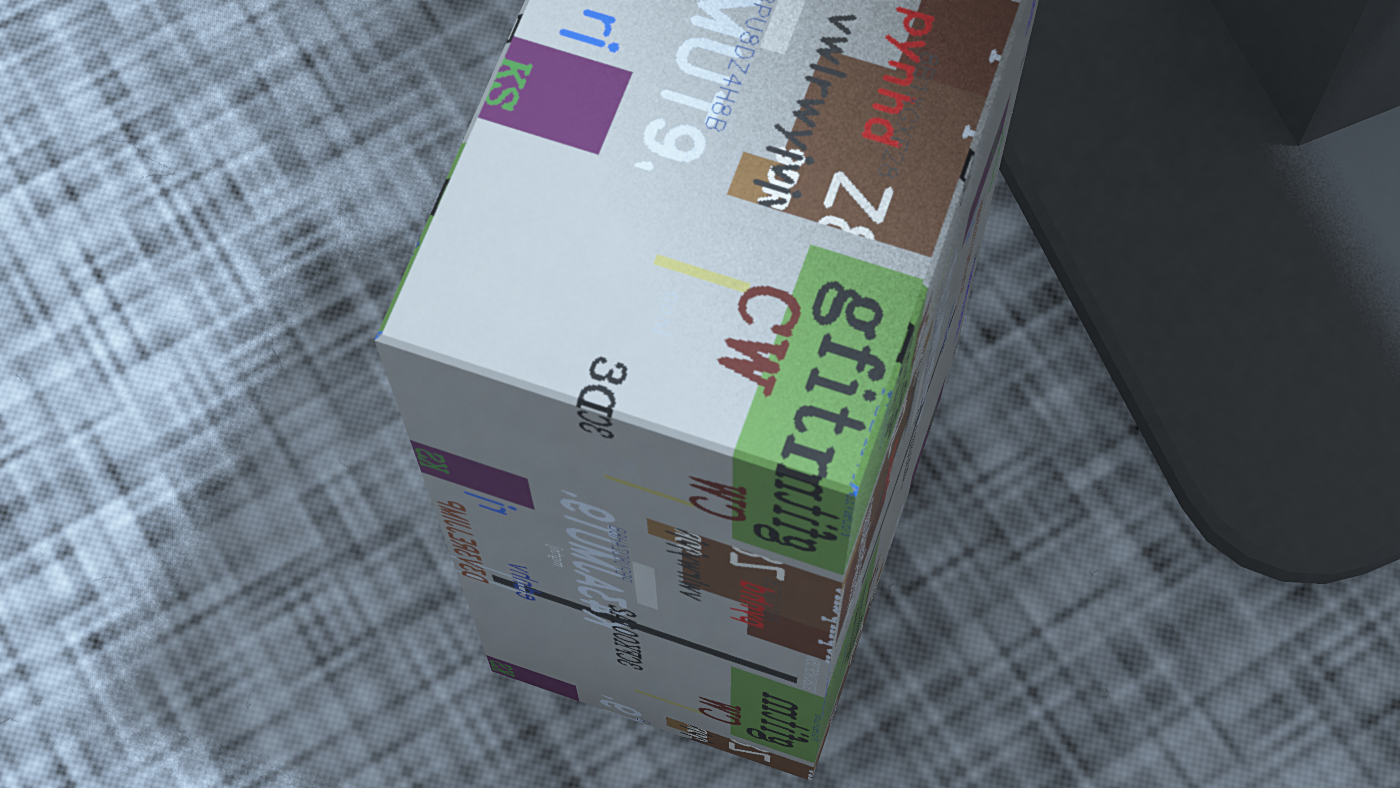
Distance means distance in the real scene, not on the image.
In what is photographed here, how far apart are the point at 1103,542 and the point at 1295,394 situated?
4.6 centimetres

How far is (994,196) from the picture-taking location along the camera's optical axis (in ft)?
1.522

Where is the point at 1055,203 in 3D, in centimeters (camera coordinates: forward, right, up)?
(45.2, 7.1, 3.8)

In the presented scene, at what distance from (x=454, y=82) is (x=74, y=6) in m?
0.084

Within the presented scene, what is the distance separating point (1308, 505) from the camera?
16.82 inches

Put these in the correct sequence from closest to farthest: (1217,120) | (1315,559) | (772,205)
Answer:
(772,205)
(1315,559)
(1217,120)

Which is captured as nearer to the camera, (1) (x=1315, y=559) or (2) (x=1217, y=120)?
(1) (x=1315, y=559)

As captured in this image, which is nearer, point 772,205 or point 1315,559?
point 772,205

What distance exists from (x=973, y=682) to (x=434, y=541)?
0.106 meters

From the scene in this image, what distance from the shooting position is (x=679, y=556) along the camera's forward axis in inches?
12.65

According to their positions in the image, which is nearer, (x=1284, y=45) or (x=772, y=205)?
(x=772, y=205)

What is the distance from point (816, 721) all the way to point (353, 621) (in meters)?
0.101

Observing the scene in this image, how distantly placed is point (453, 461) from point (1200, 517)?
0.171 meters

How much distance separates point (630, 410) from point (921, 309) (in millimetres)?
39

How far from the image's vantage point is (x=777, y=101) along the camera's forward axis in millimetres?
295

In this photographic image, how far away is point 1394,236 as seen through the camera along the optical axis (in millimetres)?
448

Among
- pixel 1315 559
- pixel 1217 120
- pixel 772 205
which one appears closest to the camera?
pixel 772 205

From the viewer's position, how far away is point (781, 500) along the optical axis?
0.286m

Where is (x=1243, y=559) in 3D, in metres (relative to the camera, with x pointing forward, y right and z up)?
(0.428, 0.102, -0.031)

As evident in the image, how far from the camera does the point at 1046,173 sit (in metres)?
0.454

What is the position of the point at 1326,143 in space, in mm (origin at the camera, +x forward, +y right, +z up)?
(456, 126, 50)

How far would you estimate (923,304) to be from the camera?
287 millimetres

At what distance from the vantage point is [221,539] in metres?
0.438
